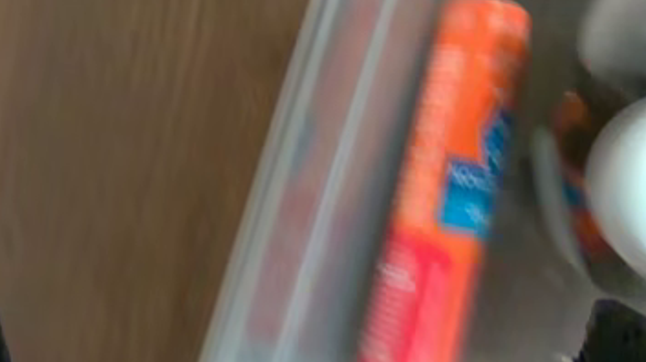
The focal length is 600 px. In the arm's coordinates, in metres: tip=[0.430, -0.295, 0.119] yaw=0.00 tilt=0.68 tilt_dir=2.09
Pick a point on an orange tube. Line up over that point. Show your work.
Orange tube: at (434, 216)
Spot straight below the gripper: (409, 271)
Offset right in the image: about 0.008 m
Offset up in the image: about 0.017 m
Image right, in the arm's axes = (cos(yaw), sin(yaw)) = (cos(0.00), sin(0.00)) = (1.000, 0.000)
Image up, in the arm's axes = (-sin(yaw), cos(yaw)) = (0.000, 1.000)
Move = offset right * image right + offset up * image up = 0.008 * (1.000, 0.000) + 0.017 * (0.000, 1.000) = (0.008, 0.017) m
Target = tip + move = (0.430, -0.295) + (0.008, 0.017) = (0.438, -0.278) m
Distance to move = sqrt(0.008^2 + 0.017^2) = 0.019 m
Lined up already (within 0.02 m)? 0.019 < 0.02, so yes
